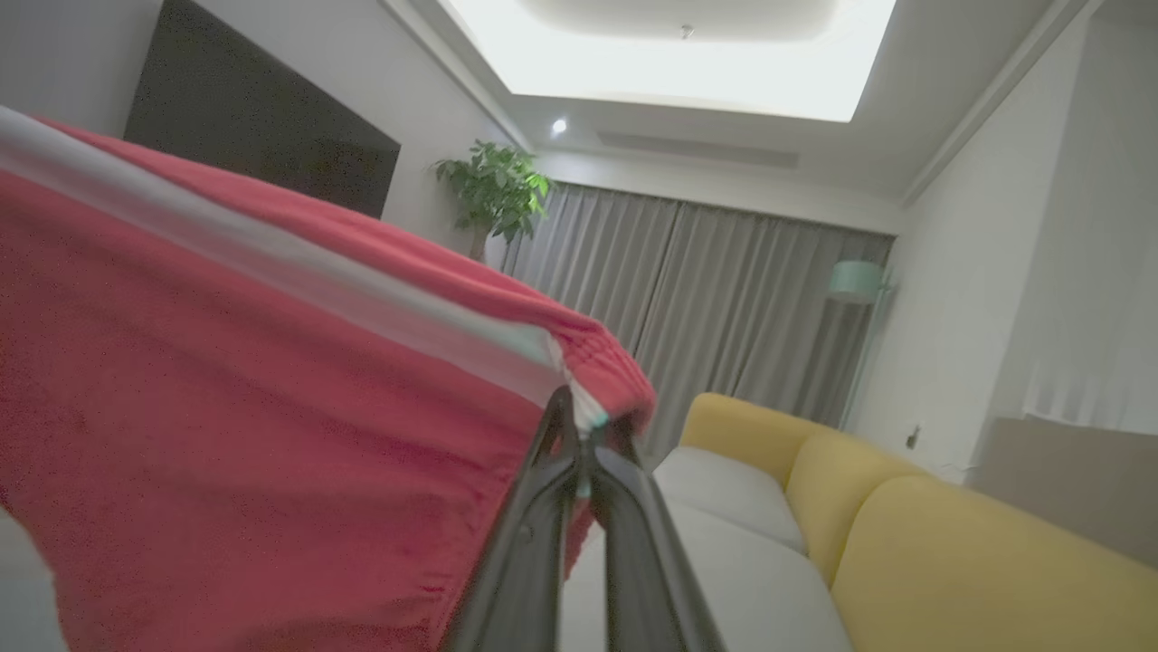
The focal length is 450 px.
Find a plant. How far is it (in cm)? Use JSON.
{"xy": [500, 186], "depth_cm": 307.8}
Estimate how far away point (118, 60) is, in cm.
147.9
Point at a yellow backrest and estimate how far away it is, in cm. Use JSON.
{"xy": [963, 576], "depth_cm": 65.7}
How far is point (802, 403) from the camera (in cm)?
326.2
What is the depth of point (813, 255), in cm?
331.6
